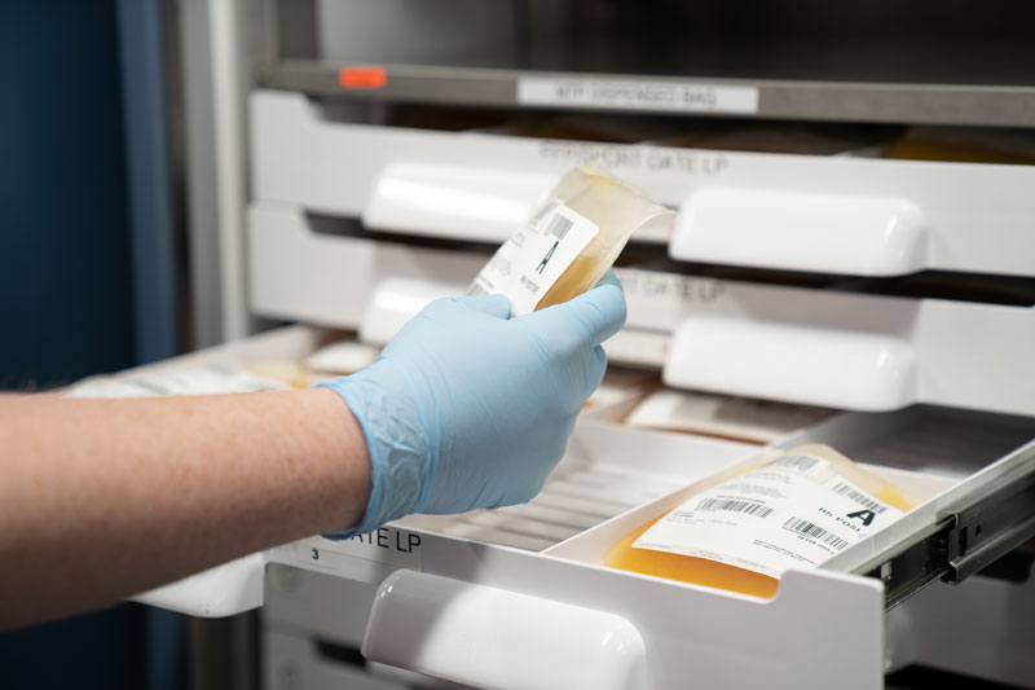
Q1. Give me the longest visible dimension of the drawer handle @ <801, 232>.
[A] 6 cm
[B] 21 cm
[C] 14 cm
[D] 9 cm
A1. [C]

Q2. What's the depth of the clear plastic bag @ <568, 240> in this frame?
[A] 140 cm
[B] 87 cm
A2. [B]

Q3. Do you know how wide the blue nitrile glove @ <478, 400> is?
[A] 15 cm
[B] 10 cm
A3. [B]

